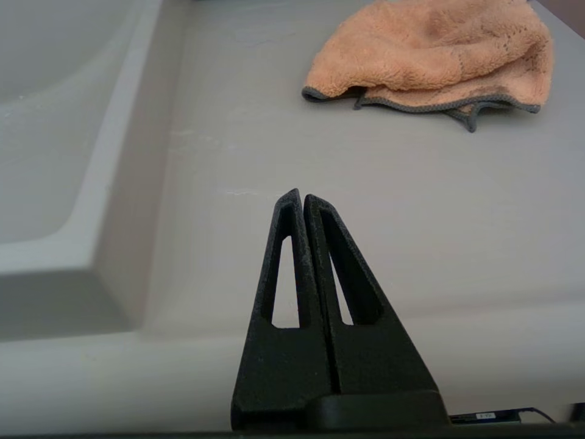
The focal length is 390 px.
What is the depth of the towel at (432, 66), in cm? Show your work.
Actual size ≈ 16.7 cm
Edges: (312, 66), (552, 66)
Size in the image = 552 - 312 = 240 px
Distance = focal length * actual size / size in the image = 390 * 16.7 / 240 = 27.1 cm
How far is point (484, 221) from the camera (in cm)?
23.2
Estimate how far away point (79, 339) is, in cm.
19.8
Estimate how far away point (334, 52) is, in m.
0.303
